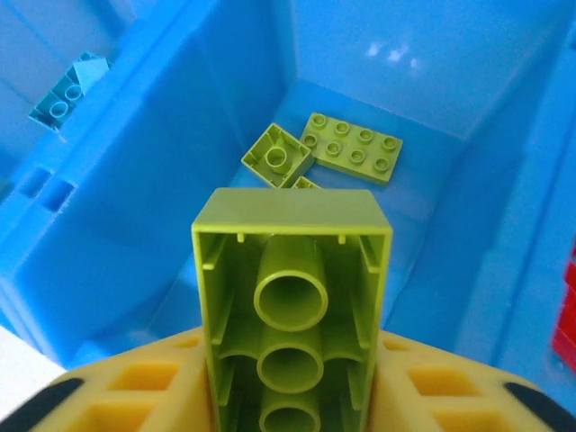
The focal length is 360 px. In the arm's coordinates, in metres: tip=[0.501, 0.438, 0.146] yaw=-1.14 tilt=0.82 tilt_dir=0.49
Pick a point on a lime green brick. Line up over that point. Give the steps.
Lime green brick: at (291, 271)
Spot straight below the gripper: (291, 342)
Error right in the image ≈ 0.002 m
Error up in the image ≈ 0.011 m
Image right, in the arm's axes = (cos(yaw), sin(yaw)) = (cos(-1.14), sin(-1.14)) = (0.418, -0.909)
Image up, in the arm's axes = (-sin(yaw), cos(yaw)) = (0.909, 0.418)
Move = error right * image right + error up * image up = 0.002 * (0.418, -0.909) + 0.011 * (0.909, 0.418) = (0.011, 0.003) m
Goal = tip + move = (0.501, 0.438) + (0.011, 0.003) = (0.512, 0.441) m
Distance to move = sqrt(0.011^2 + 0.003^2) = 0.011 m
Lined up already (within 0.02 m)? 0.011 < 0.02, so yes
